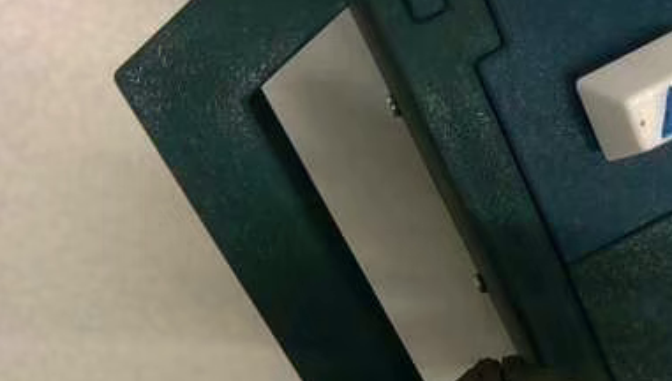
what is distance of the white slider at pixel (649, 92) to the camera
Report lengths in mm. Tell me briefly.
The distance from the camera to the white slider at pixel (649, 92) is 103 mm.
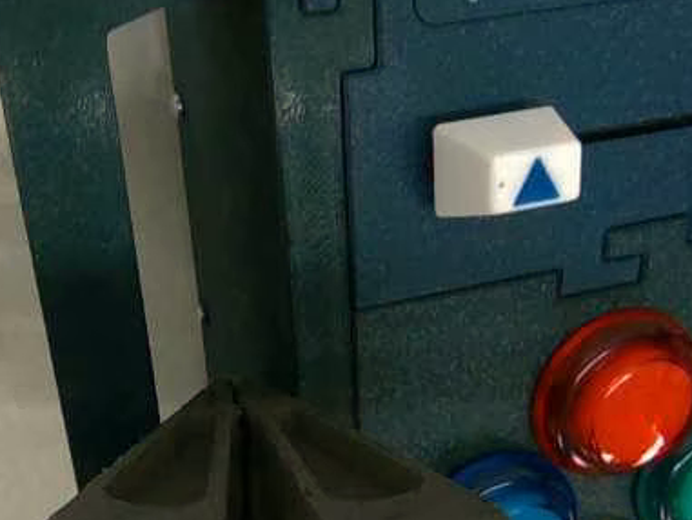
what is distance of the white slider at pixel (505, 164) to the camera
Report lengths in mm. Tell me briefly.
The distance from the camera to the white slider at pixel (505, 164) is 115 mm.
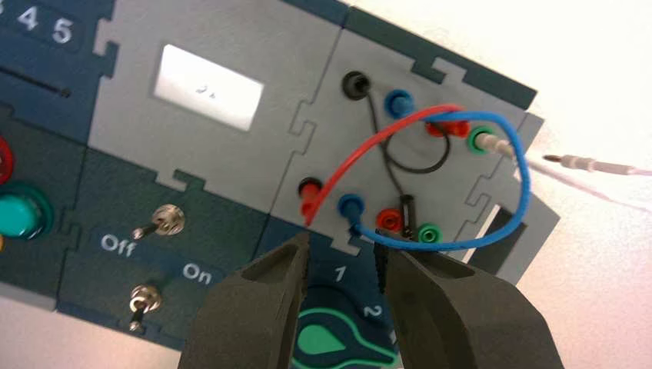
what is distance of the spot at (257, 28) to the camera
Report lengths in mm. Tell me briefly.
The distance from the camera to the spot at (257, 28) is 149 mm.
